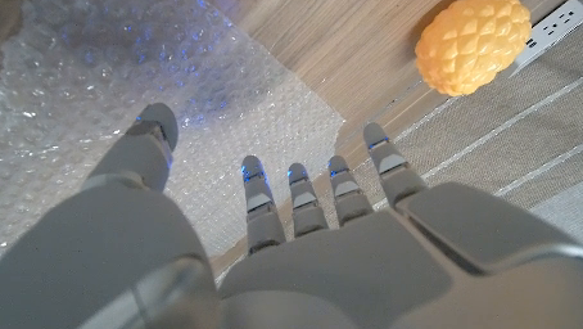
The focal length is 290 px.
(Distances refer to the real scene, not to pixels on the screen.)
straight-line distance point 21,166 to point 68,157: 2.4 centimeters.
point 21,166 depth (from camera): 17.0 centimeters.
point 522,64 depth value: 59.4 centimeters.
